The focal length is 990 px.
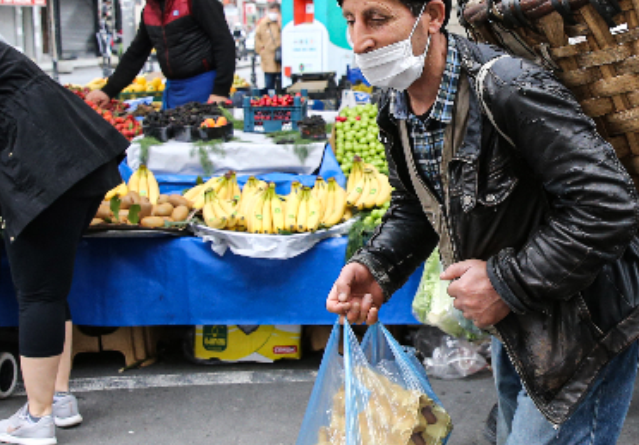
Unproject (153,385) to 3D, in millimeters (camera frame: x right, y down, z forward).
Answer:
(-753, 746, 4773)

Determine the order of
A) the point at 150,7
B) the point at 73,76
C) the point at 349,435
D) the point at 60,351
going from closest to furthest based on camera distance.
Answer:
the point at 349,435, the point at 60,351, the point at 150,7, the point at 73,76

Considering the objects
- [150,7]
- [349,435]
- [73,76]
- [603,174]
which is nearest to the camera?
[603,174]

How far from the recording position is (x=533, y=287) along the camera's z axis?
1.82 meters

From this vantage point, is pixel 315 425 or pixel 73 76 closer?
pixel 315 425

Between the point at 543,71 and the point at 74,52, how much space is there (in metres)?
47.4

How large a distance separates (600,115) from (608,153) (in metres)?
0.15

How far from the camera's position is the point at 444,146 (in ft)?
6.36

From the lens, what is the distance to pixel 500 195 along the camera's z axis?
1910 millimetres

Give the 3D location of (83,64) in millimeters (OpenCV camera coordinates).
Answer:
(-9357, -6354, 40431)

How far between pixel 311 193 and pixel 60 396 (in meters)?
1.51

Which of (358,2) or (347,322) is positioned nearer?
(358,2)

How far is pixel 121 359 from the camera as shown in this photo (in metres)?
5.17

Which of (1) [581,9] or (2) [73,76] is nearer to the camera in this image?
(1) [581,9]

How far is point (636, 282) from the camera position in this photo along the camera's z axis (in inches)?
76.1

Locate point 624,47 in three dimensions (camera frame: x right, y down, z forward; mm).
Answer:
(582, -334, 1821)

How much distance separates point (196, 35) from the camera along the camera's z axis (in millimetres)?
6394

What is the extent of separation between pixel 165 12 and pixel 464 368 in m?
3.08

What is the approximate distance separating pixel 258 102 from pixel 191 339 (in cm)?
205

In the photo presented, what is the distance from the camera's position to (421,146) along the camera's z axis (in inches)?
79.3

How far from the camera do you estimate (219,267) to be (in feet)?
15.5

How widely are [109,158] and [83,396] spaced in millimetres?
1214

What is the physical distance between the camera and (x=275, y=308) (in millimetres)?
4764
